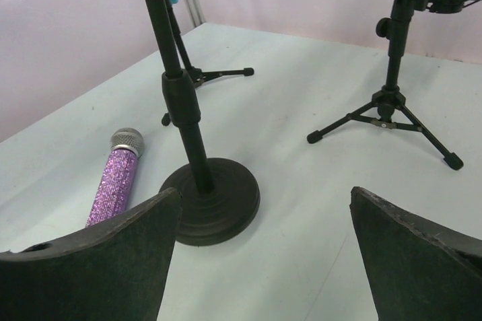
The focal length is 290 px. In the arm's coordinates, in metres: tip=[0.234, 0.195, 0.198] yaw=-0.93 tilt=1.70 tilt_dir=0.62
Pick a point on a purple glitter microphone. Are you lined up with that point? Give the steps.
Purple glitter microphone: at (128, 144)
Where the gripper would land if lowered straight down: (301, 317)
Error right in the picture ~ -0.237 m
Error up in the picture ~ 0.241 m
Picture right, in the arm's axes = (cos(yaw), sin(yaw)) = (cos(-0.93), sin(-0.93)) = (0.598, -0.802)
Picture up, in the arm's axes = (-sin(yaw), cos(yaw)) = (0.802, 0.598)
Move = error right * picture right + error up * picture up = -0.237 * (0.598, -0.802) + 0.241 * (0.802, 0.598) = (0.052, 0.334) m
Target = tip + move = (0.234, 0.195) + (0.052, 0.334) = (0.286, 0.529) m
Length of the move = sqrt(0.052**2 + 0.334**2) = 0.338 m
Lined up (within 0.02 m)? 0.338 >= 0.02, so no
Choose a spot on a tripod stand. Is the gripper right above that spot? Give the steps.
Tripod stand: at (388, 100)
Where the gripper would land if lowered straight down: (301, 317)
Error right in the picture ~ 0.142 m
Error up in the picture ~ 0.234 m
Picture right, in the arm's axes = (cos(yaw), sin(yaw)) = (cos(-0.93), sin(-0.93)) = (0.598, -0.802)
Picture up, in the arm's axes = (-sin(yaw), cos(yaw)) = (0.802, 0.598)
Move = error right * picture right + error up * picture up = 0.142 * (0.598, -0.802) + 0.234 * (0.802, 0.598) = (0.273, 0.026) m
Target = tip + move = (0.234, 0.195) + (0.273, 0.026) = (0.507, 0.221) m
Length of the move = sqrt(0.273**2 + 0.026**2) = 0.274 m
Lined up (within 0.02 m)? 0.274 >= 0.02, so no
